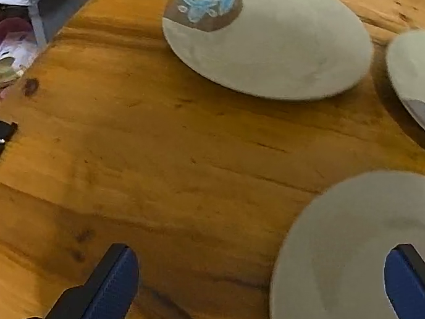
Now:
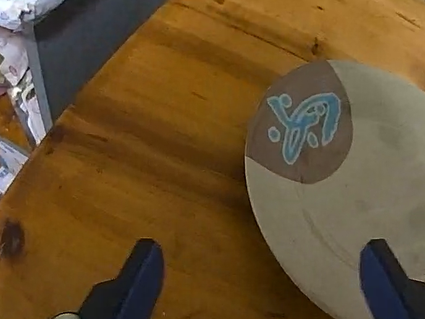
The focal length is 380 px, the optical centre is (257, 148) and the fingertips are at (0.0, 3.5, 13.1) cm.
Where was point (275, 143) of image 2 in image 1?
[183, 12]
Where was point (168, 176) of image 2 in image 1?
[122, 44]
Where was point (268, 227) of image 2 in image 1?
[182, 53]
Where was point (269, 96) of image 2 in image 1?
out of view
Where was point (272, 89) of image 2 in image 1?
out of view
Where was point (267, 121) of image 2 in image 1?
[178, 3]
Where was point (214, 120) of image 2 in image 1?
[153, 16]
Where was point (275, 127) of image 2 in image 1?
[183, 5]
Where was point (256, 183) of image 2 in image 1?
[171, 31]
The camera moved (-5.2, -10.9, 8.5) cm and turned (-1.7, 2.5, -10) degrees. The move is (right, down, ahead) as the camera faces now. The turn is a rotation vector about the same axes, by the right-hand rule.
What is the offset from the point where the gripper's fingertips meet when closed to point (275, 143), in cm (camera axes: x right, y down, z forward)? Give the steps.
In image 1: (183, 12)
Lens distortion: too large to triangulate
Depth ≈ 16.3 cm
Right of the camera = (x - centre x) * depth / focal length = (275 - 257) * 16.3 / 380 = 0.8 cm
Down from the camera = (y - centre y) * depth / focal length = (143 - 148) * 16.3 / 380 = -0.2 cm
Offset = (right, down, depth) - fingertips = (0.8, -0.2, 16.3) - (0.0, 3.5, 13.1) = (0.8, -3.7, 3.2) cm
Between the fingers? no
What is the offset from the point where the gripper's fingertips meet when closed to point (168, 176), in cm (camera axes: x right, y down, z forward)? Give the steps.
In image 1: (122, 44)
Lens distortion: too large to triangulate
Depth ≈ 16.0 cm
Right of the camera = (x - centre x) * depth / focal length = (168 - 257) * 16.0 / 380 = -3.7 cm
Down from the camera = (y - centre y) * depth / focal length = (176 - 148) * 16.0 / 380 = 1.2 cm
Offset = (right, down, depth) - fingertips = (-3.7, 1.2, 16.0) - (0.0, 3.5, 13.1) = (-3.7, -2.3, 2.9) cm
Between the fingers? no
